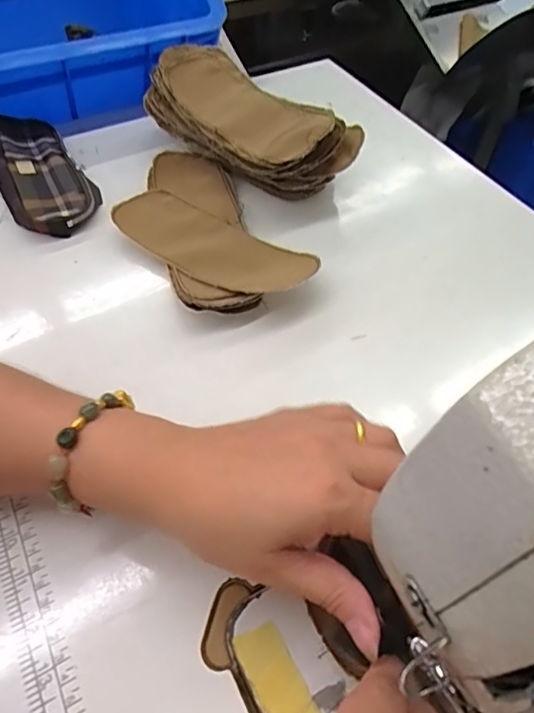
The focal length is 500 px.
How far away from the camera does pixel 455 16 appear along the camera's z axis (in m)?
0.888

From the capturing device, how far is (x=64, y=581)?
0.280 metres

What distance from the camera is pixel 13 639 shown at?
0.859 feet

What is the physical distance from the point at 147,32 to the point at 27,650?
55.7 cm

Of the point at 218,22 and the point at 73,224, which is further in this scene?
the point at 218,22

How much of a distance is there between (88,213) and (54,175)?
0.256ft

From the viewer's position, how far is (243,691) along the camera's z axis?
9.91 inches

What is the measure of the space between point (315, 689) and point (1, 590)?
17.6 cm

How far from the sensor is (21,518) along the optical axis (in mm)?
298

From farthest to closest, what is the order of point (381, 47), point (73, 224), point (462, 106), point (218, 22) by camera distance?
point (381, 47)
point (462, 106)
point (218, 22)
point (73, 224)

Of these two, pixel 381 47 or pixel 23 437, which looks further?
pixel 381 47

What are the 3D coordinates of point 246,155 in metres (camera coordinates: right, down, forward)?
(-0.017, -0.172, 0.431)

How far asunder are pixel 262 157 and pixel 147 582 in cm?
33.8

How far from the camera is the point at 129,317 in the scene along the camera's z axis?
0.386 meters

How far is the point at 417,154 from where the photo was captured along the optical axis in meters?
0.540

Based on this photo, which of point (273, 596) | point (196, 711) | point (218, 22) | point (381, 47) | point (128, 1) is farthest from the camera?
point (381, 47)

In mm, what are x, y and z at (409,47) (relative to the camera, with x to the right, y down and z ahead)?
(484, -1048, 1707)

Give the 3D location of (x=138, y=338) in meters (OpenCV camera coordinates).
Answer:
(-0.097, -0.013, 0.379)

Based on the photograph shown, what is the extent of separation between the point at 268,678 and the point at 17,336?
0.287 m

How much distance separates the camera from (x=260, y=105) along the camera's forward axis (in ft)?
1.529

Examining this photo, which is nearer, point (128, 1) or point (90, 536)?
point (90, 536)

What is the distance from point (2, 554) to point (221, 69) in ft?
1.518

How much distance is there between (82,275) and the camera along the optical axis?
0.421 m
